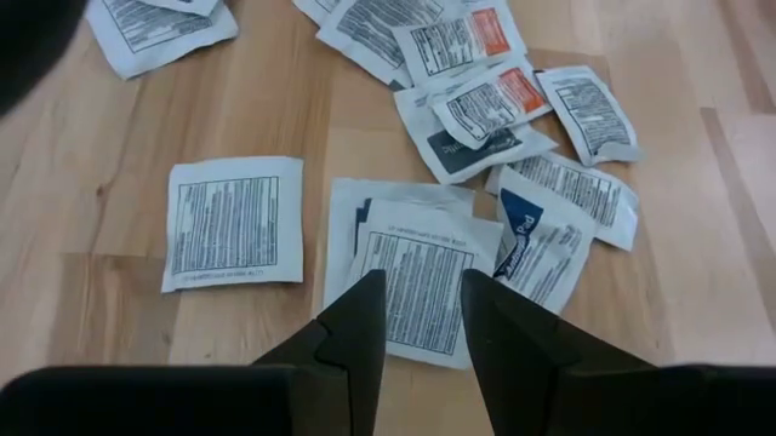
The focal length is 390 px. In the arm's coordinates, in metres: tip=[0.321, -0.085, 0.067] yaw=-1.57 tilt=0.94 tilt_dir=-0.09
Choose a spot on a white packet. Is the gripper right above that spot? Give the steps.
White packet: at (417, 279)
Spot straight below the gripper: (414, 315)
Error right in the image: about 0.001 m
Error up in the image: about 0.011 m
Image right, in the arm's axes = (cos(yaw), sin(yaw)) = (cos(-1.57), sin(-1.57)) = (0.001, -1.000)
Image up, in the arm's axes = (-sin(yaw), cos(yaw)) = (1.000, 0.001)
Move = error right * image right + error up * image up = 0.001 * (0.001, -1.000) + 0.011 * (1.000, 0.001) = (0.011, -0.001) m
Target = tip + move = (0.321, -0.085) + (0.011, -0.001) = (0.332, -0.086) m
Distance to move = sqrt(0.011^2 + (-0.001)^2) = 0.011 m
Lined up (within 0.02 m)? 0.011 < 0.02, so yes
